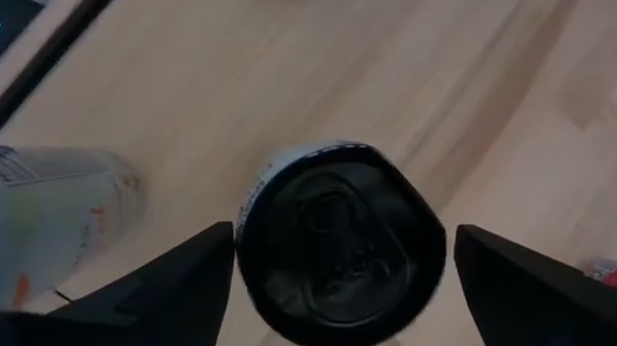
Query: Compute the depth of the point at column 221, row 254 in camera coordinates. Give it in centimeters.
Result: 8.9 centimeters
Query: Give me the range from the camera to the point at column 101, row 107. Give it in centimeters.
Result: 23.6 centimeters
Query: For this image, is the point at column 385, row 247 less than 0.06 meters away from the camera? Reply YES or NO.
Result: NO
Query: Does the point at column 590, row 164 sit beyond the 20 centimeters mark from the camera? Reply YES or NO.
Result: YES
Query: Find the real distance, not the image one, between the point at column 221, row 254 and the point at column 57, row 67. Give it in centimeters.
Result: 20.3 centimeters
